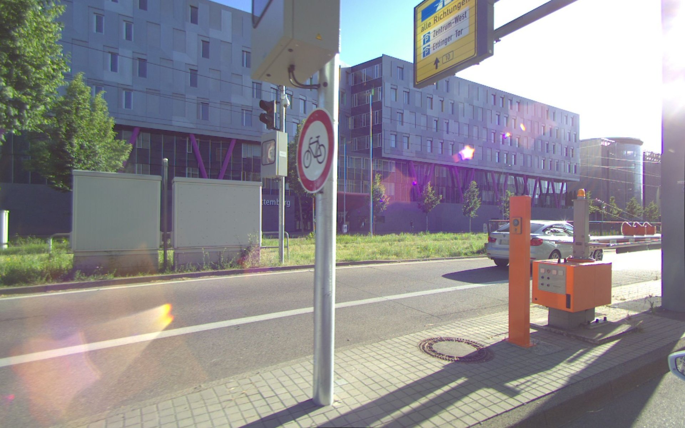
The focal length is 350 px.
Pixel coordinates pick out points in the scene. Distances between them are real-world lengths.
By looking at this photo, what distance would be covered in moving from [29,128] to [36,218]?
36.3 m

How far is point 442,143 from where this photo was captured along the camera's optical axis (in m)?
64.5

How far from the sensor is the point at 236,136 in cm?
4555

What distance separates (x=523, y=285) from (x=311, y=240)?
17.0 metres

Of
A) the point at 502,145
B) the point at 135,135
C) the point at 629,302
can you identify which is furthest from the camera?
the point at 502,145

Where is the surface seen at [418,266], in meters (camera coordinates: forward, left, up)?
(10.21, -2.13, -1.40)

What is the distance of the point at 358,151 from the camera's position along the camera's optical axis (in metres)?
2.35

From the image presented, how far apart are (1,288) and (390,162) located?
56.3 m

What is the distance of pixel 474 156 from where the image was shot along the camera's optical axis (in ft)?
225

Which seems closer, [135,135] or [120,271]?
[120,271]

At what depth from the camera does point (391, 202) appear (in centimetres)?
5845

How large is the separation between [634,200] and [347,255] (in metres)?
93.3

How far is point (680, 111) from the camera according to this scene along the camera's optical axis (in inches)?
221

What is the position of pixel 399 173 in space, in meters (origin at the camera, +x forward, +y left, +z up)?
(60.48, -9.26, 7.14)

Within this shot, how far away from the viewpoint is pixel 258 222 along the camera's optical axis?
9563mm

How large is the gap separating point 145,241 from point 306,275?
382 cm

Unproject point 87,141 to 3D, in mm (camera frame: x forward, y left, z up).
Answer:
(16430, 12056, 3391)

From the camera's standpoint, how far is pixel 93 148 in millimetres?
16216

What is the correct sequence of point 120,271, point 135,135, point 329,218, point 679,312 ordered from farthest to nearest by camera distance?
point 329,218 → point 135,135 → point 120,271 → point 679,312

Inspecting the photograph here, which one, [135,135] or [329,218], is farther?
[329,218]

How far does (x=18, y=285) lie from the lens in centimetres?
622

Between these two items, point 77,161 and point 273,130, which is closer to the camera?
point 273,130

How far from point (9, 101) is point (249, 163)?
1603 inches
